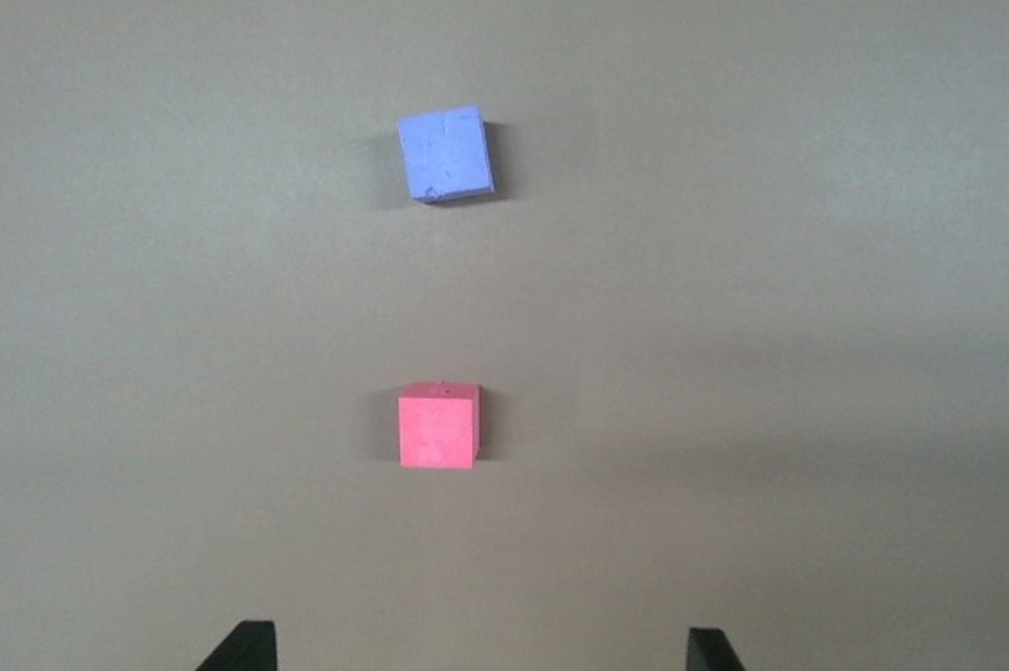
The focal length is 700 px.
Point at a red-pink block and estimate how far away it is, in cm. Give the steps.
Position in the image: (438, 413)
Opposite edges: (438, 383), (438, 467)
Size in pixels = 467 - 383 = 84 px
True size ~ 7.2 cm
Distance from the camera = focal length * true size / size in pixels = 700 * 7.2 / 84 = 60.0 cm
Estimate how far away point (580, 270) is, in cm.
59.6
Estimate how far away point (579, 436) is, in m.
0.627
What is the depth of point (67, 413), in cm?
63.1
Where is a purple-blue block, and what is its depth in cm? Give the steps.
Position in the image: (442, 144)
Opposite edges: (438, 111), (453, 198)
Size in pixels = sqrt((453 - 438)**2 + (198 - 111)**2) = 88 px
True size ~ 6.3 cm
Distance from the camera = focal length * true size / size in pixels = 700 * 6.3 / 88 = 50.1 cm
